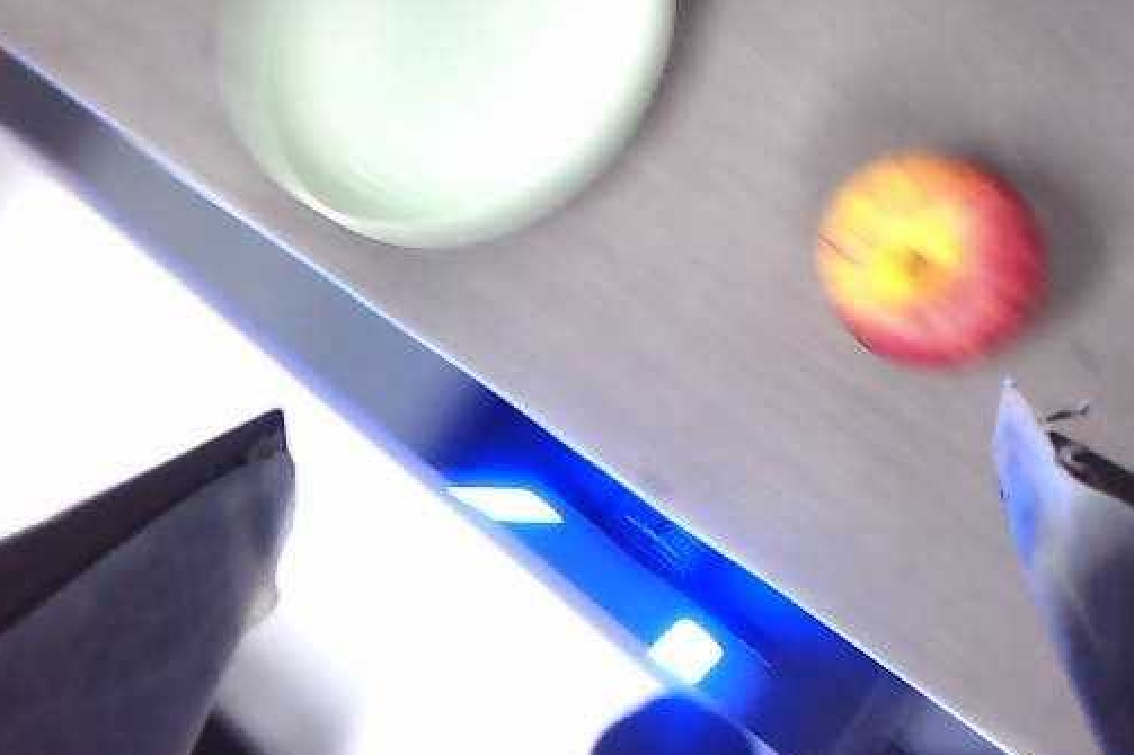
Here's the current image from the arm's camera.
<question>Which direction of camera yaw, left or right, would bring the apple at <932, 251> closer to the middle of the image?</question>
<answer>right</answer>
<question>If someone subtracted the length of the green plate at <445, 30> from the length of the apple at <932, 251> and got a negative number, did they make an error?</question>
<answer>no</answer>
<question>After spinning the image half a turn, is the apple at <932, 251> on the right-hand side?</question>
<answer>no</answer>
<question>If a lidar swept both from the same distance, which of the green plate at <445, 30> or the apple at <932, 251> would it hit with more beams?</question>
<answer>the green plate</answer>
